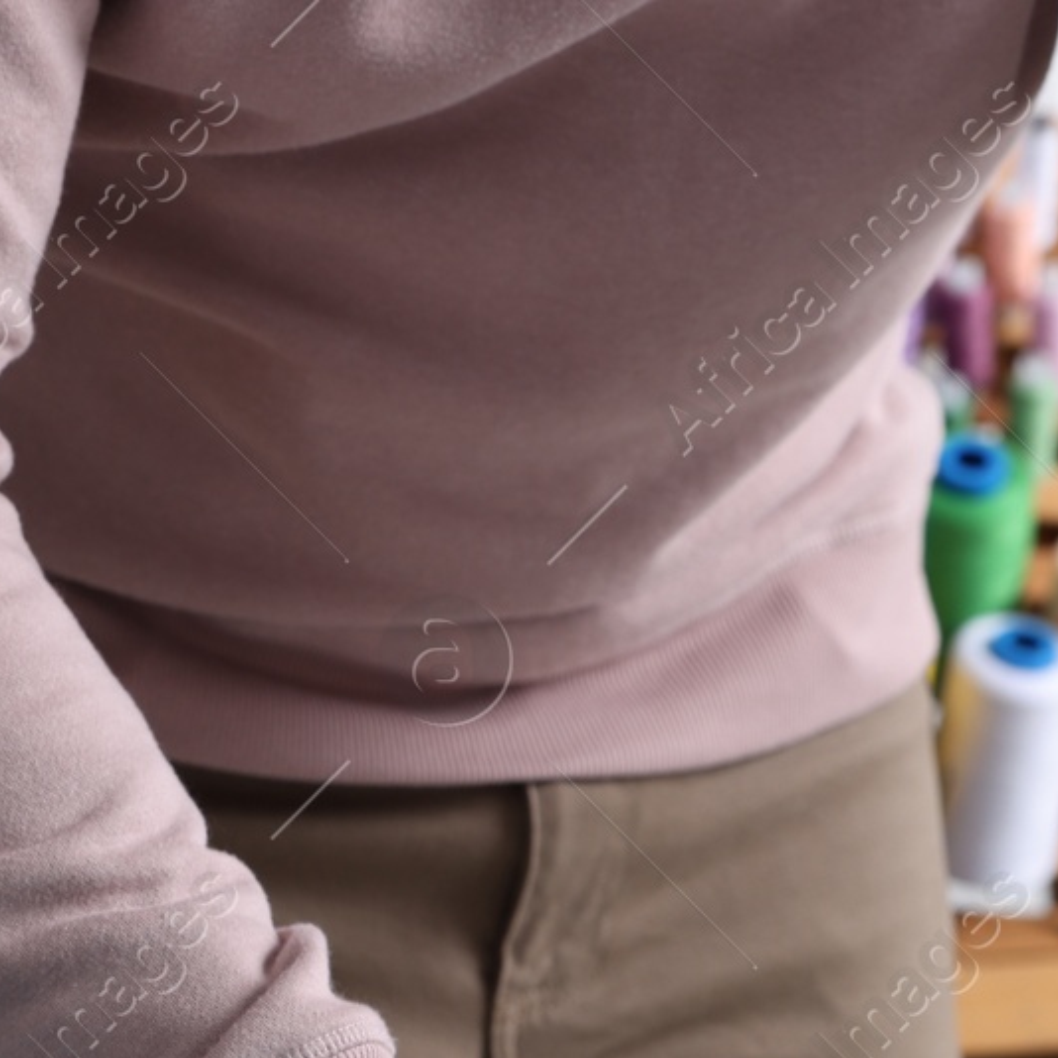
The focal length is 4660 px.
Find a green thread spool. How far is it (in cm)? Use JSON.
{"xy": [979, 529], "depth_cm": 221.8}
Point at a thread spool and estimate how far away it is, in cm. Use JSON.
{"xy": [1017, 755], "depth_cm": 219.8}
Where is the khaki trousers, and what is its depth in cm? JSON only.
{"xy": [488, 1005], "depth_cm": 162.8}
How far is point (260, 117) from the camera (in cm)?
145.7
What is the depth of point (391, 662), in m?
1.596
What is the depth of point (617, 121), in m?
1.512
